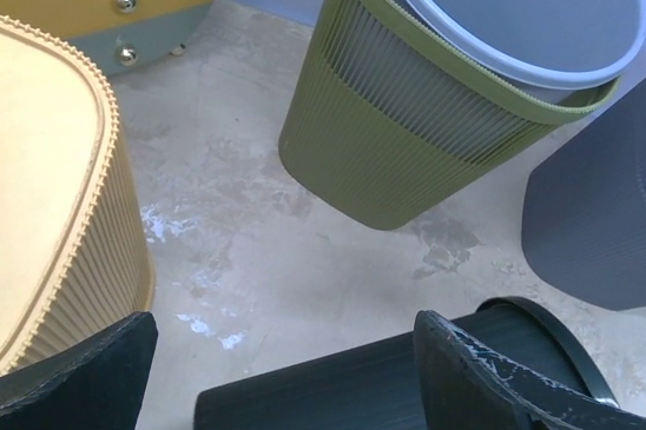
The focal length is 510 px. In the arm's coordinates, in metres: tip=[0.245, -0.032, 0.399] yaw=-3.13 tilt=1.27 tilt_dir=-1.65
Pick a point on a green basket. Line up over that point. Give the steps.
Green basket: pixel (407, 119)
Spot straight below the gripper: (186, 414)
Offset right in the picture ≈ 0.146 m
Offset up in the picture ≈ 0.227 m
Picture right, in the arm's axes = (cos(yaw), sin(yaw)) = (cos(-3.13), sin(-3.13)) = (-1.000, -0.012)
Picture up, in the arm's axes = (-sin(yaw), cos(yaw)) = (0.012, -1.000)
Move = offset right · picture right + offset up · picture up = 0.146 · (-1.000, -0.012) + 0.227 · (0.012, -1.000) = (-0.143, -0.229) m
Goal = tip + move = (0.245, -0.032) + (-0.143, -0.229) = (0.102, -0.261) m
Length of the move = √((-0.143)² + (-0.229)²) = 0.270 m
Already lined up (within 0.02 m)? 0.270 ≥ 0.02, so no
